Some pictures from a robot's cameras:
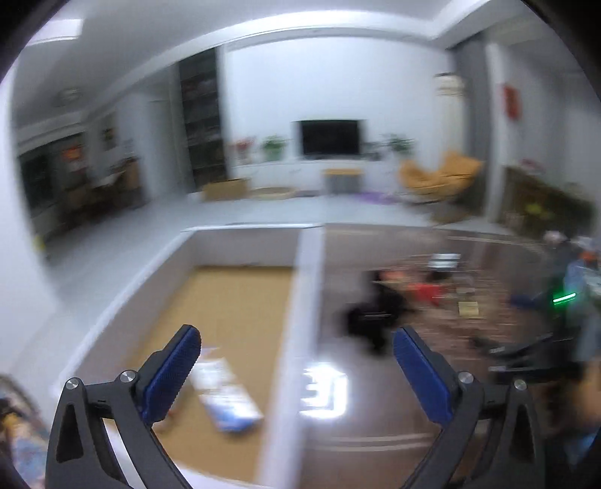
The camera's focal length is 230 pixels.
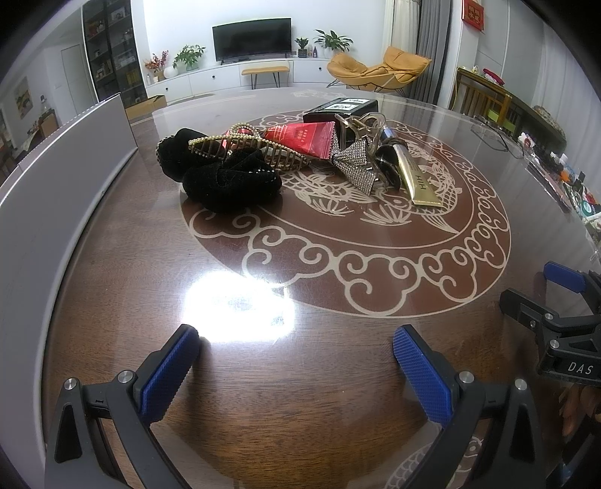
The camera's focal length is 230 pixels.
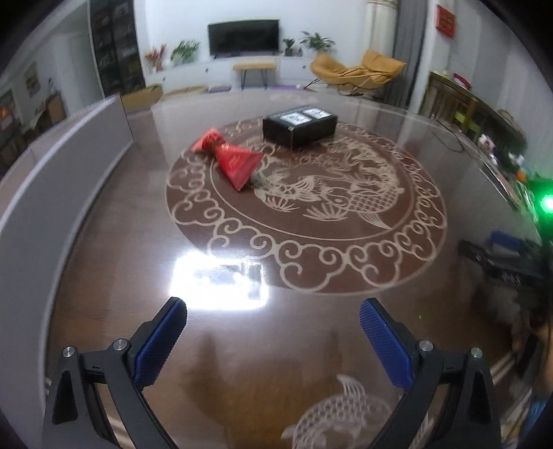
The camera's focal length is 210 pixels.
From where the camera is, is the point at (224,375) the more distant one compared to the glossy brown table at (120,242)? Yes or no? no
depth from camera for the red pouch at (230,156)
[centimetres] 21
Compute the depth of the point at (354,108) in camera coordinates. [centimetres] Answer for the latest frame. 37
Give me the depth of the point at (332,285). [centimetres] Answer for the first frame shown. 52
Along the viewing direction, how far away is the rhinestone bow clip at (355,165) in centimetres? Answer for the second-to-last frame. 19
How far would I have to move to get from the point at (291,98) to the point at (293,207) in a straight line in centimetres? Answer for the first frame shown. 151
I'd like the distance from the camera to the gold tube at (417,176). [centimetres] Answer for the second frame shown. 20
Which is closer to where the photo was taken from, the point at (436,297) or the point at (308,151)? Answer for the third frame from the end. point at (436,297)
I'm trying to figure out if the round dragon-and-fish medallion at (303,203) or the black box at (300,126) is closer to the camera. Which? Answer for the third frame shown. round dragon-and-fish medallion
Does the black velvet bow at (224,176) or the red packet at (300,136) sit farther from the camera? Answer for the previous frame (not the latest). red packet
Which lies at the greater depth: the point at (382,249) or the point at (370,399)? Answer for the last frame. point at (382,249)
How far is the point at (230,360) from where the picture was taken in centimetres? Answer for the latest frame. 11
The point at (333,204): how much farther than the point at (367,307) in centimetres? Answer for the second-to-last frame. 5
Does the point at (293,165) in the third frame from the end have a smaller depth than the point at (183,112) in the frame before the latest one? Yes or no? no
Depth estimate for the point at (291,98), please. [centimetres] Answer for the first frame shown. 245
